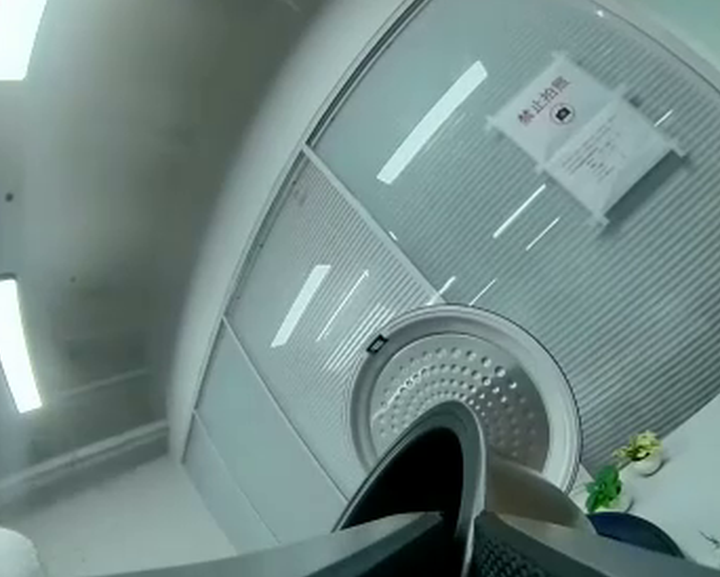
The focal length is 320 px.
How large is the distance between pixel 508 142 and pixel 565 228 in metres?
0.33

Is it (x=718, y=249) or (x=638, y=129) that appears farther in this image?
(x=638, y=129)

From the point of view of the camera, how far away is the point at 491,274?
3.133 ft

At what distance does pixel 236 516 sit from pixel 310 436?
1643 millimetres

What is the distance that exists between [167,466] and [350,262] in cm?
328.8

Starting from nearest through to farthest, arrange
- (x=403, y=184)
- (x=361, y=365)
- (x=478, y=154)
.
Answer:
(x=361, y=365) → (x=478, y=154) → (x=403, y=184)

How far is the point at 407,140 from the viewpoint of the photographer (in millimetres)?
1156

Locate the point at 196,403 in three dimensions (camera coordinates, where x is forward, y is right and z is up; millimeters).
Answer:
(2478, -1359, -856)

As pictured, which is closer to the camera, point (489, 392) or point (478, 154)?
point (489, 392)

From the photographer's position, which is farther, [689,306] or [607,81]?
[607,81]

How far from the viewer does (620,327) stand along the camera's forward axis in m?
0.70

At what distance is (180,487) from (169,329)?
5.633 ft

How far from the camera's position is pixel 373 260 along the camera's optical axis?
1249 mm

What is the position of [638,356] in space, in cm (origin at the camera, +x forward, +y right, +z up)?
(65.9, 77.6, -16.3)

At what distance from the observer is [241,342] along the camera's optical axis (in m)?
1.92

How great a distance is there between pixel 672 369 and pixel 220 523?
3769 millimetres

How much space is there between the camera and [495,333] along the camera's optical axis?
280mm

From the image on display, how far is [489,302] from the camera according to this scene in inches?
37.76

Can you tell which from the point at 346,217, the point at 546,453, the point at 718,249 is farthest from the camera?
the point at 346,217

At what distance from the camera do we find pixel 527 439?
0.25m

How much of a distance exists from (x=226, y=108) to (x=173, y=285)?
4.144 ft

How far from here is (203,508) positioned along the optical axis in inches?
109.48

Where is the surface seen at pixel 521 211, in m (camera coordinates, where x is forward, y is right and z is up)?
(0.895, 0.472, 0.253)
